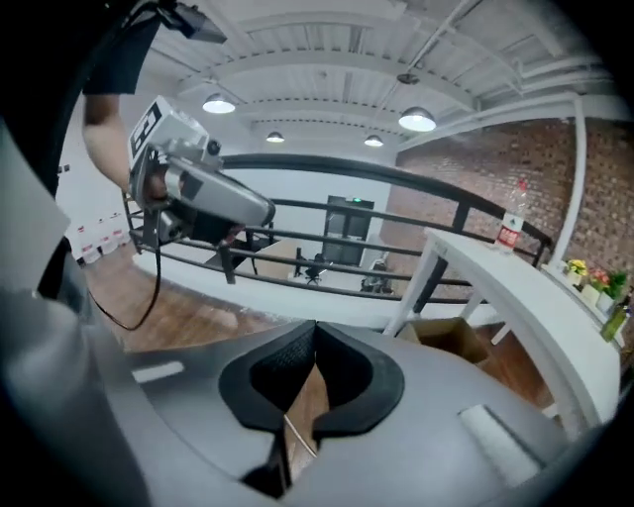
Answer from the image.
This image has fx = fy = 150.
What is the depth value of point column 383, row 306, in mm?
Approximately 988 mm
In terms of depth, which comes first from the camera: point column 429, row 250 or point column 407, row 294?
Point column 429, row 250
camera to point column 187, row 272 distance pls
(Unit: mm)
Approximately 1057 mm
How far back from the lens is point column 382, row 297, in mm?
Approximately 921 mm
